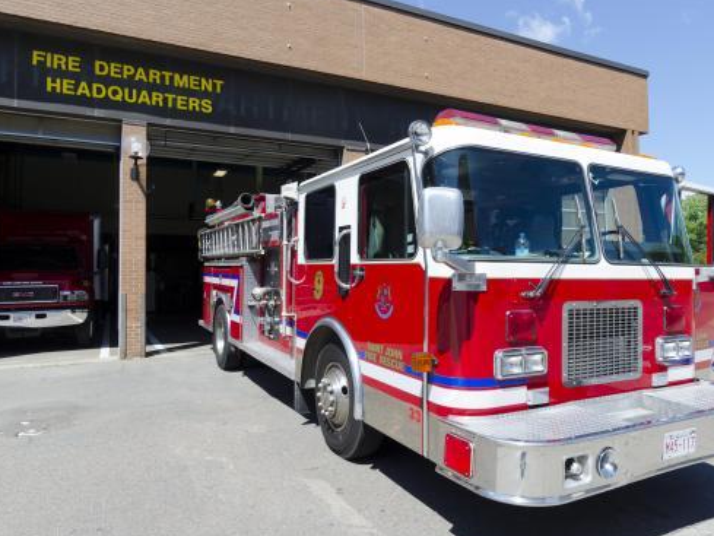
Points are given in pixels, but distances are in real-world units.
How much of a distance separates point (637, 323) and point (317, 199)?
2805 mm

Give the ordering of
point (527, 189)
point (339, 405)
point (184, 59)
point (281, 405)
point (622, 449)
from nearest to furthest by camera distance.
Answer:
point (622, 449), point (527, 189), point (339, 405), point (281, 405), point (184, 59)

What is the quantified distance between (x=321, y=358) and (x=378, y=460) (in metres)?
0.96

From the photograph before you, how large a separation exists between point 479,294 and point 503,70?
11728 millimetres

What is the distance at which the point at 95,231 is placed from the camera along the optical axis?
1227cm

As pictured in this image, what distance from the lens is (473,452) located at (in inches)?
116

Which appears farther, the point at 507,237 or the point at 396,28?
the point at 396,28

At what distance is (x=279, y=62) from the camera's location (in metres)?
10.8

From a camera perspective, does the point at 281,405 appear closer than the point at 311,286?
No

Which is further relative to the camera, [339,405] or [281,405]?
[281,405]

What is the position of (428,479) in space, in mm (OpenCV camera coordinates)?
(546, 1603, 4359)

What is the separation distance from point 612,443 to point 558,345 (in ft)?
2.16

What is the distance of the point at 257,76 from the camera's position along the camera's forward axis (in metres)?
11.1

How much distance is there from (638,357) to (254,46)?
9.17m

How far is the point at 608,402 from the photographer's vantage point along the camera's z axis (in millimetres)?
3519

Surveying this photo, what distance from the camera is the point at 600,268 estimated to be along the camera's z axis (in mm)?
3582

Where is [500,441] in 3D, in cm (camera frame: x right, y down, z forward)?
(71, 85, 280)

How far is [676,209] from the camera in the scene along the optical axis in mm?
4251

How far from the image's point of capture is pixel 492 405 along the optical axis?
10.5 ft

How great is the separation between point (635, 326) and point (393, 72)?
9.43 metres

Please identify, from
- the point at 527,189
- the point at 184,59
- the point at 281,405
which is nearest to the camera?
the point at 527,189

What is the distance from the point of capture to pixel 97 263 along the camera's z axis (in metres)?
12.0

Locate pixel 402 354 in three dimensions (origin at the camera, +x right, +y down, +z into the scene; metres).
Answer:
(0.30, 0.56, 3.70)
